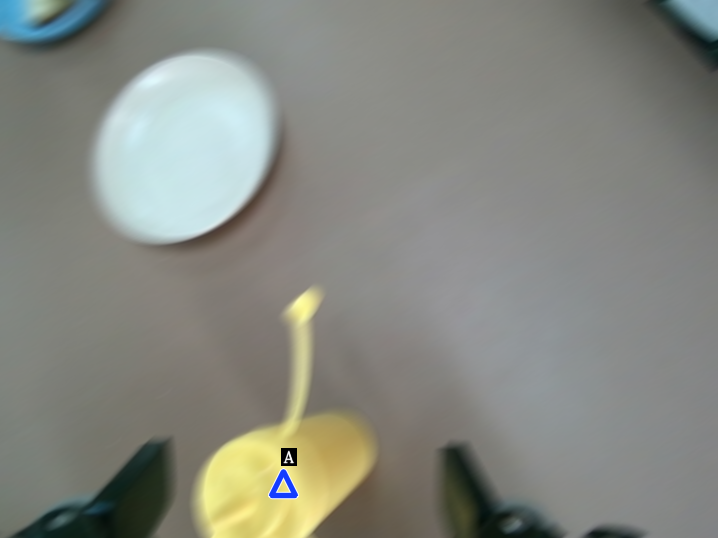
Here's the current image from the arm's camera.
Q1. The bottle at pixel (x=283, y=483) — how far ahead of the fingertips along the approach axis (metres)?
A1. About 0.055m.

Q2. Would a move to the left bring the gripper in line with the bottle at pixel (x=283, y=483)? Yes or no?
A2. Yes.

